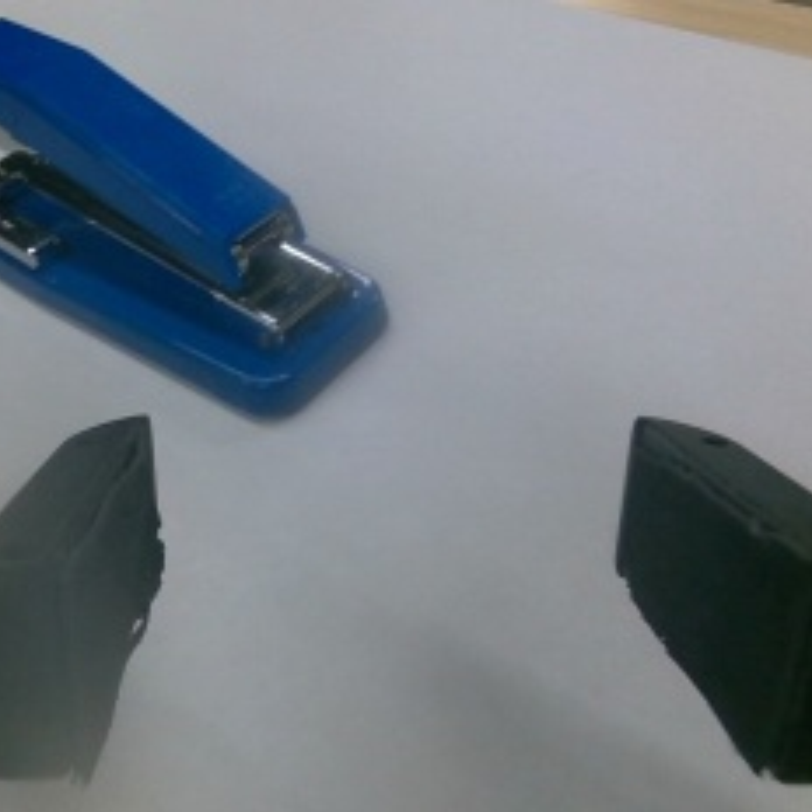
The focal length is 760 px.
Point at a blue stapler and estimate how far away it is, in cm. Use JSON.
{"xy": [124, 218], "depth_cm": 19.8}
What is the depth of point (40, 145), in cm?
19.4
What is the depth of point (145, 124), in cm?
18.3
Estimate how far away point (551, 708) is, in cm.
13.1
